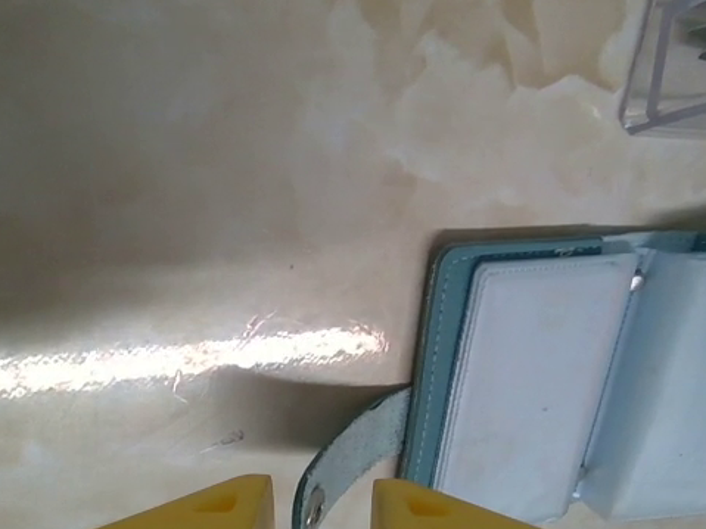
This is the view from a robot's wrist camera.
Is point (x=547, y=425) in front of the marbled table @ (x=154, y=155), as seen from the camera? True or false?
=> false
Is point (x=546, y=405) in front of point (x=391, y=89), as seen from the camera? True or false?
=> false
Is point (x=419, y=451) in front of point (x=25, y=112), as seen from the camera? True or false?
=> false
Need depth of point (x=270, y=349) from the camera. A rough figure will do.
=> about 0.14 metres
